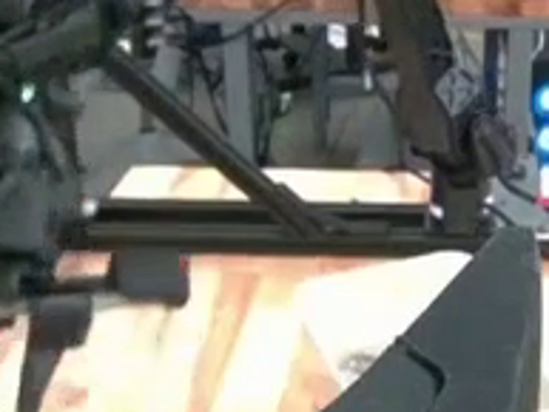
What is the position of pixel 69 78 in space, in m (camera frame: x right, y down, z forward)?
(-0.116, -0.077, 0.583)

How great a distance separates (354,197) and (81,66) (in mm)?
434

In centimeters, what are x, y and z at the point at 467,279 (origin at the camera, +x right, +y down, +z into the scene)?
(1.9, 0.7, 8.9)

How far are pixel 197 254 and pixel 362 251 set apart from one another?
148mm

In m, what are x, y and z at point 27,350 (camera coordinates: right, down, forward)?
(-0.117, 0.070, 0.504)

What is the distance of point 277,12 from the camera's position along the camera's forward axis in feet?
5.737

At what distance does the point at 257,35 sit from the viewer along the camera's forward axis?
1.867m

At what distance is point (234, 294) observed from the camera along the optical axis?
80.8 centimetres

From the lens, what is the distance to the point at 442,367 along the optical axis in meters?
0.071

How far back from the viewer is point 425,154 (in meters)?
0.797

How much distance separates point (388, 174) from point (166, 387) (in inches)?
14.40

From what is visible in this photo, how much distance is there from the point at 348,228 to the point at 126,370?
8.96 inches

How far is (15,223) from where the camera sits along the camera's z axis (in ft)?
1.616

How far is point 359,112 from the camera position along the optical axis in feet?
9.097

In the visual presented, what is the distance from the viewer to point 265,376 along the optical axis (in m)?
0.705

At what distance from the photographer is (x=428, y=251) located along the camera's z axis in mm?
835
